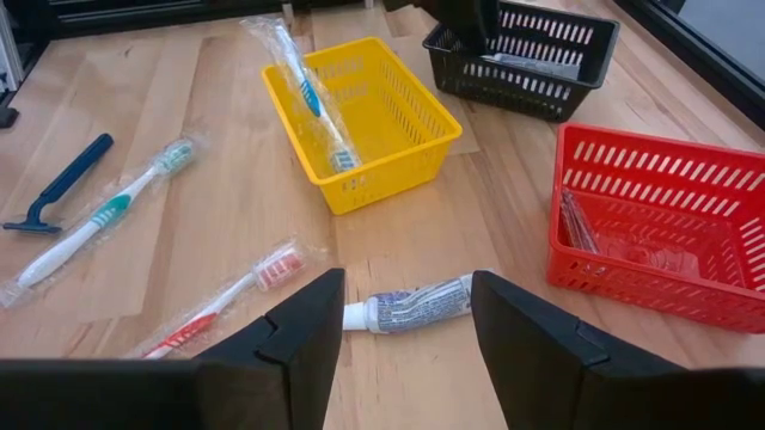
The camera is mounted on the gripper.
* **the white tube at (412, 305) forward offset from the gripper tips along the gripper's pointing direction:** 4.3 in
